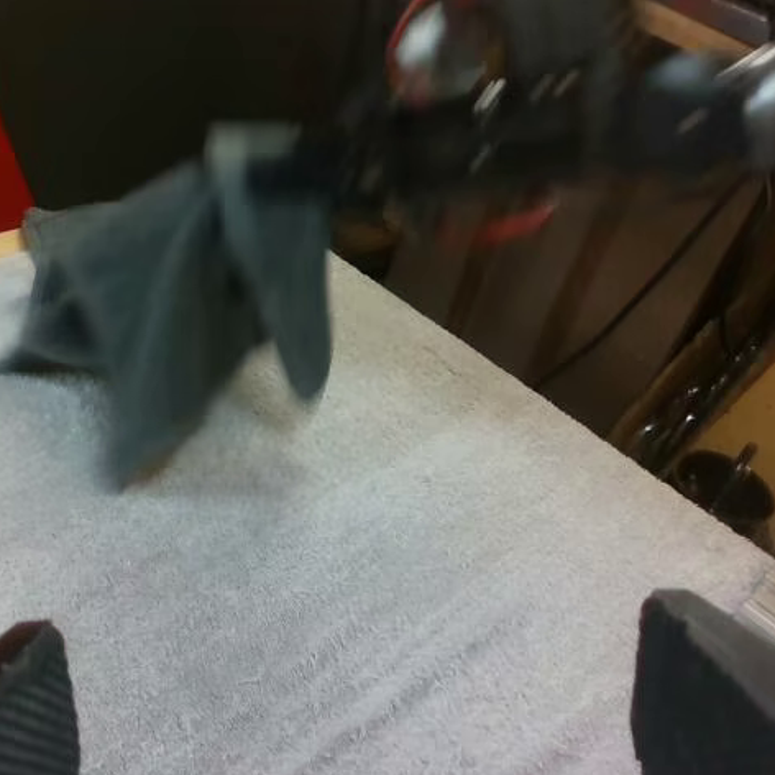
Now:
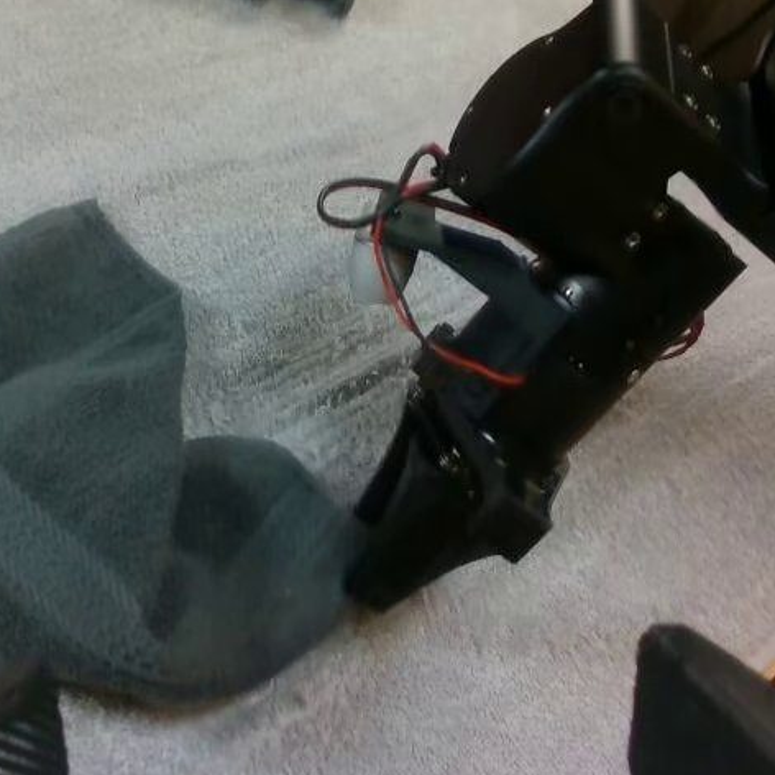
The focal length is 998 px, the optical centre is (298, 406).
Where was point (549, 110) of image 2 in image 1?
moved
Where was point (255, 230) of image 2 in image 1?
[194, 617]
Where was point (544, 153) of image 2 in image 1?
moved
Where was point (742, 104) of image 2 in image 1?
moved
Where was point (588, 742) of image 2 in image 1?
out of view
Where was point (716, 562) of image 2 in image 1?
out of view
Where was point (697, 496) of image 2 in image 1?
out of view
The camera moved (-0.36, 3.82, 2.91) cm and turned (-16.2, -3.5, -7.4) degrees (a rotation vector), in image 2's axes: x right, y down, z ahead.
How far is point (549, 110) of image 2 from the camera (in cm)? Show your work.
Match in image 1: it moved, so can't triangulate
Depth by eye ≈ 23.9 cm
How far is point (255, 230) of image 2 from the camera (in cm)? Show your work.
Match in image 1: (194, 617)
Lens distortion: small
Without the rotation = (194, 617) rotated by (16.2, 3.5, 7.4) degrees = (249, 321)
Parallax in y = 321 - 230 = 91 px
Pixels from centre = 321 - 406 = -85 px
Depth = (focal length × move down - pixels from centre × move ahead) / parallax = (998 × 3.82 - (-85) × 2.91) / 91 = (3812.36 - (-247.35)) / 91 = 4059.71 / 91 = 44.6 cm
